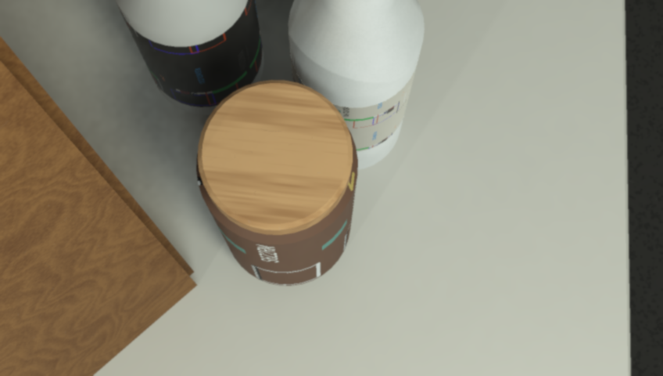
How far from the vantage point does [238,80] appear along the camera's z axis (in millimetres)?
544

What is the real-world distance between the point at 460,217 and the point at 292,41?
0.571 feet

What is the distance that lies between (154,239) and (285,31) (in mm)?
211

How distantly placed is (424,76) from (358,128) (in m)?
0.11

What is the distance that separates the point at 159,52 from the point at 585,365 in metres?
0.28

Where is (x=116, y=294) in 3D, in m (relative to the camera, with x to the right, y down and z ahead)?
(-0.095, 0.047, 0.444)

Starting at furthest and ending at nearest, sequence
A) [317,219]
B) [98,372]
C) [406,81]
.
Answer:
1. [98,372]
2. [406,81]
3. [317,219]

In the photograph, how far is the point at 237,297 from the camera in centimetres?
55.5

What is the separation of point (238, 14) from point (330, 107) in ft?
0.28

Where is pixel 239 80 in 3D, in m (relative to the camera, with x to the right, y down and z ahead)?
(-0.050, -0.058, 0.546)

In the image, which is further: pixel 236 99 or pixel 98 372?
pixel 98 372

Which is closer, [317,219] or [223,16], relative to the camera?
[317,219]

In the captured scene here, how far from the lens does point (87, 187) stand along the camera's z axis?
1.037 ft

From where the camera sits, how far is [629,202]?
139.4 cm

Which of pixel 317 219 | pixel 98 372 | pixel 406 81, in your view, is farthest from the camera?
pixel 98 372

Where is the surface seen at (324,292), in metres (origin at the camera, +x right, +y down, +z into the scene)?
(-0.004, 0.057, 0.556)

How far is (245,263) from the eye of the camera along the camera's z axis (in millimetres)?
514

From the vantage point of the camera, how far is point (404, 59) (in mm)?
433

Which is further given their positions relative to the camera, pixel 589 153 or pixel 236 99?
pixel 589 153

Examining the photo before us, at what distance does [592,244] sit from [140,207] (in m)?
0.28

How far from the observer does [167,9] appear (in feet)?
1.47

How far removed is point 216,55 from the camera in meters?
0.50

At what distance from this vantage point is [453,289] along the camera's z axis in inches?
21.91
